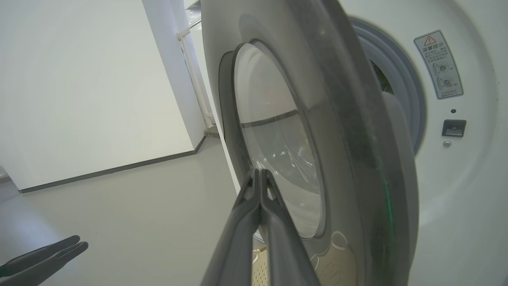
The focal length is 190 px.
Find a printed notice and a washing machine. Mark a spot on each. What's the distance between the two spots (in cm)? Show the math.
Printed notice: at (431, 44), depth ~ 21.3 cm
Washing machine: at (411, 51), depth ~ 22.8 cm
Difference across the image ~ 1.2 cm
Depth difference = 22.8 - 21.3 = 1.5 cm
Distance = sqrt(difference across the image**2 + depth difference**2) = sqrt(1.2**2 + 1.5**2) = 1.9 cm
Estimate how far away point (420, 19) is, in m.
0.209
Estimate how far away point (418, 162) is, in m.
0.273
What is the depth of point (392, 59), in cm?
24.3
